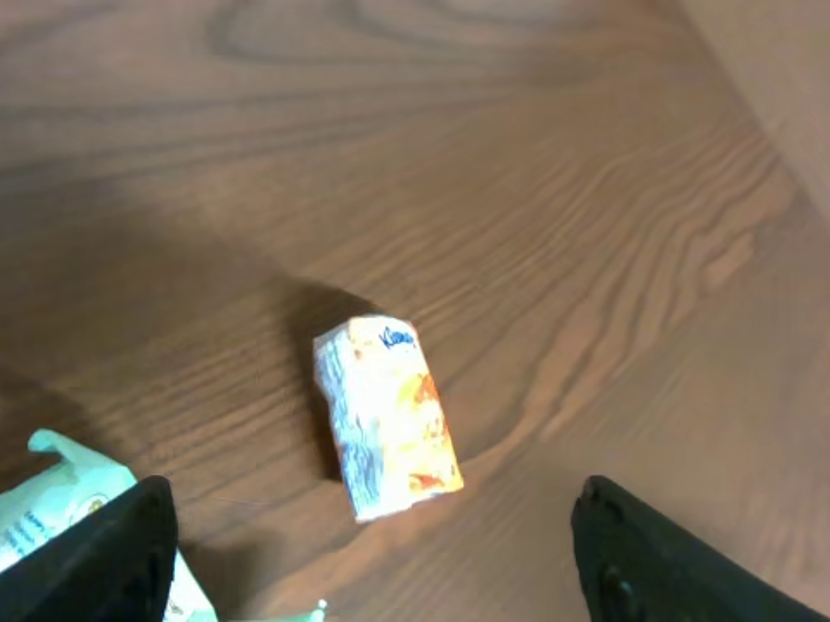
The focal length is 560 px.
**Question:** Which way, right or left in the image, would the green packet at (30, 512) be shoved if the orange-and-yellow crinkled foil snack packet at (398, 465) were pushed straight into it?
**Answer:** left

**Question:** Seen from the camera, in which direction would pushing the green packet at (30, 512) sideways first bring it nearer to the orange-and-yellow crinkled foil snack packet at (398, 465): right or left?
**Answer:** right

